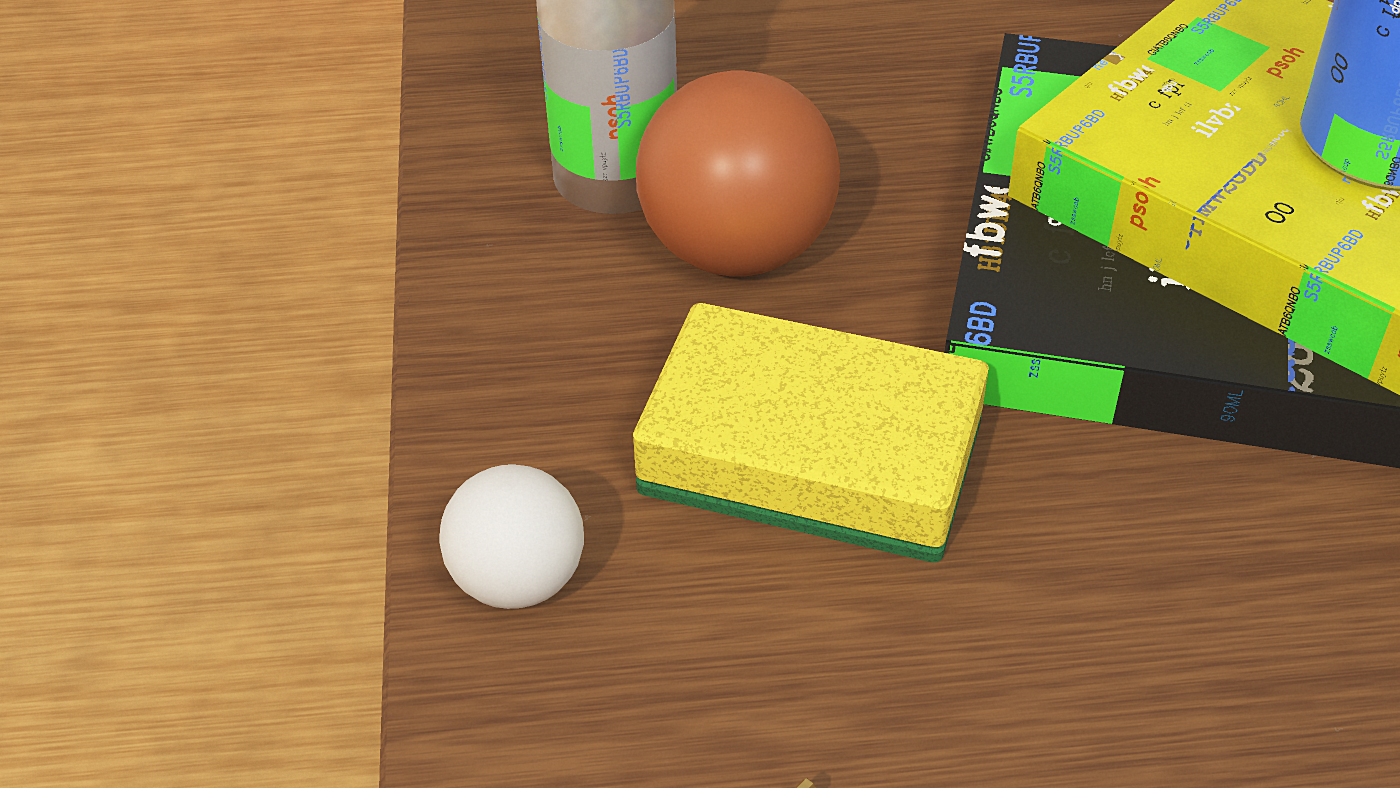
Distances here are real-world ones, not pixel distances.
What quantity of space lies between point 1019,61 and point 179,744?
3.397 ft

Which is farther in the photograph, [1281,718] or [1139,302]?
[1139,302]

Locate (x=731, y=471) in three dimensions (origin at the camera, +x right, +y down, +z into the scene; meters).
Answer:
(0.009, 0.022, 0.497)

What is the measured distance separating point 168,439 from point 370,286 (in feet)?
0.875

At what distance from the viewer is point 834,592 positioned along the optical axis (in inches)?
19.40

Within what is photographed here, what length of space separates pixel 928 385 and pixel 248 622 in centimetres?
110.4

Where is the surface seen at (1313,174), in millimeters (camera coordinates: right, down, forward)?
(189, -67, 536)

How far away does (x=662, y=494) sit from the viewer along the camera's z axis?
0.514m

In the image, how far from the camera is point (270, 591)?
1520 millimetres

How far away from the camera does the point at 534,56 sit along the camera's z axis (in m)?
0.674

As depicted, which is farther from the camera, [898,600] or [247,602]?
[247,602]

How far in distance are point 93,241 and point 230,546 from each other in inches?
18.59

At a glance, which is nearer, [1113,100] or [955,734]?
[955,734]

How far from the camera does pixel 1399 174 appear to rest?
0.520 metres

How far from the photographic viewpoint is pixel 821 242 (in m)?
0.596

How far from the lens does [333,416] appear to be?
1664 millimetres

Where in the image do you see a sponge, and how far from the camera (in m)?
(812, 430), 0.500 m

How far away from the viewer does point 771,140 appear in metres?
0.539
